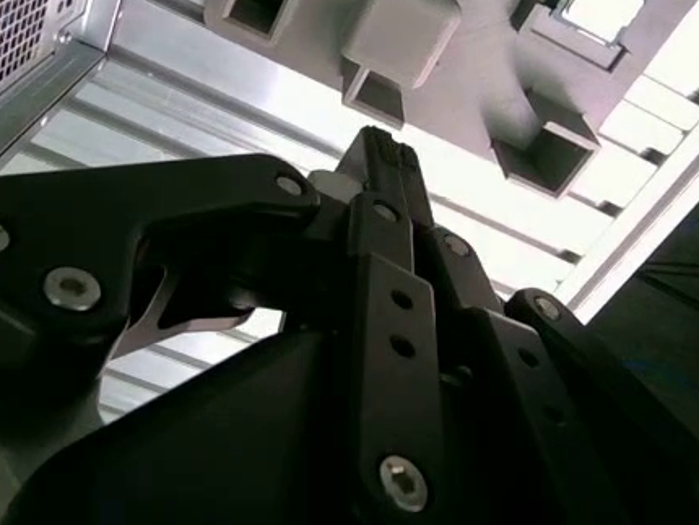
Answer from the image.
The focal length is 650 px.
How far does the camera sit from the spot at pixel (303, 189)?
0.118m.
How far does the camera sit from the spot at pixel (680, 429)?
0.103m.
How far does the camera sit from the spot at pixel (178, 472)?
0.064m.
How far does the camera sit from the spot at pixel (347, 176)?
0.145m.
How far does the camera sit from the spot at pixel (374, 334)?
0.085m.
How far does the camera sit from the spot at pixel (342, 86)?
0.343m.
